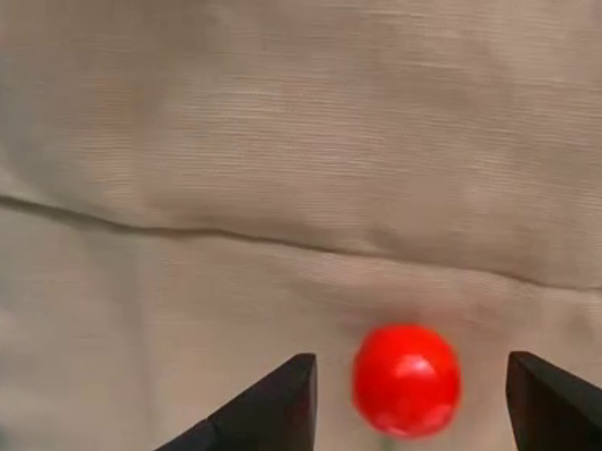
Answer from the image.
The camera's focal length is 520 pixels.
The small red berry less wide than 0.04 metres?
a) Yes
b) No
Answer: a
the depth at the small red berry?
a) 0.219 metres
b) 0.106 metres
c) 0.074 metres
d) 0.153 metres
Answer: b
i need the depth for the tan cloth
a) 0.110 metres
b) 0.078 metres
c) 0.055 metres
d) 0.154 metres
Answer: a
